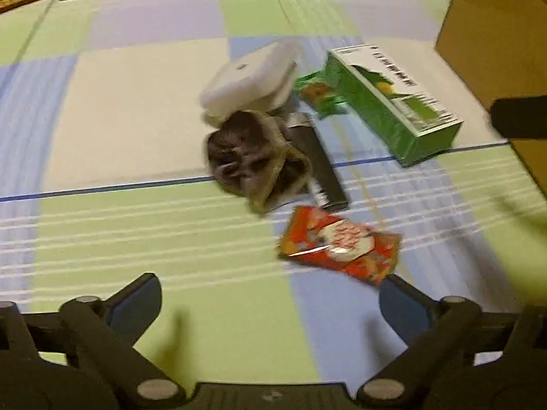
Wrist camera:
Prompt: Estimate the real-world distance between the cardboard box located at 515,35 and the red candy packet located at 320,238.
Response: Approx. 0.261 m.

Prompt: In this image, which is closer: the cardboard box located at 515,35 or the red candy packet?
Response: The red candy packet.

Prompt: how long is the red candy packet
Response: Approx. 0.067 m.

